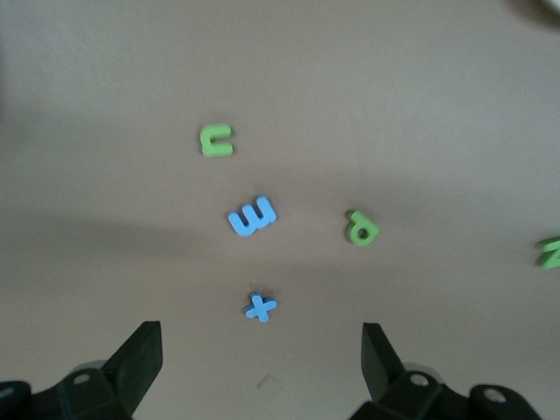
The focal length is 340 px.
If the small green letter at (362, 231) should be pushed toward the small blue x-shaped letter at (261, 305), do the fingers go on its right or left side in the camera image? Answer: right
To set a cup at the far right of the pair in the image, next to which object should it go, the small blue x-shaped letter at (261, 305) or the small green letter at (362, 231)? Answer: the small green letter
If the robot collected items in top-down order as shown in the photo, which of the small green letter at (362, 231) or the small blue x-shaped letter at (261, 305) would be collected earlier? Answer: the small green letter
